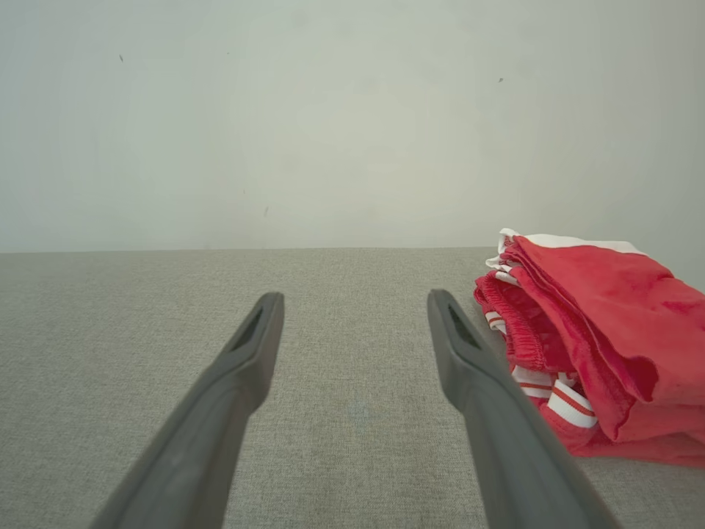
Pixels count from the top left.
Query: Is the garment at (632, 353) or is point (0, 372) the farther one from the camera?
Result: Point (0, 372)
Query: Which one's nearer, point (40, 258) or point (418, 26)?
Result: Point (40, 258)
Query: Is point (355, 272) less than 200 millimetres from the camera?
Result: No
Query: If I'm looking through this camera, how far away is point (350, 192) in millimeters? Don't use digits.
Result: Six hundred thirty-four millimetres
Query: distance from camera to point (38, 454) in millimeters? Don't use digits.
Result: Two hundred thirteen millimetres
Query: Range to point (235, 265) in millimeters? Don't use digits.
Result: Four hundred twenty-eight millimetres
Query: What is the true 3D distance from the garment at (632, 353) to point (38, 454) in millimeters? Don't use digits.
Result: Three hundred forty-four millimetres
